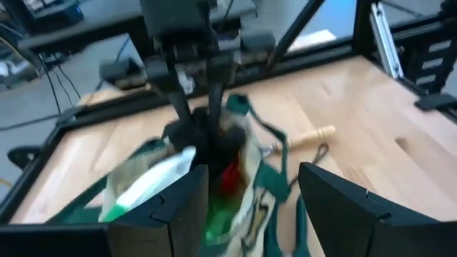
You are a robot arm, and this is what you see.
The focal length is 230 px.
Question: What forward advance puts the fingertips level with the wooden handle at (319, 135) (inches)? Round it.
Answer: The fingertips would draw even with the wooden handle at (319, 135) after a forward move of 9 in.

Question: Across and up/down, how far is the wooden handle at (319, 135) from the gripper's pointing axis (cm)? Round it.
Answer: The sideways and vertical offset from the gripper's axis to the wooden handle at (319, 135) is 13 cm right and 7 cm down.

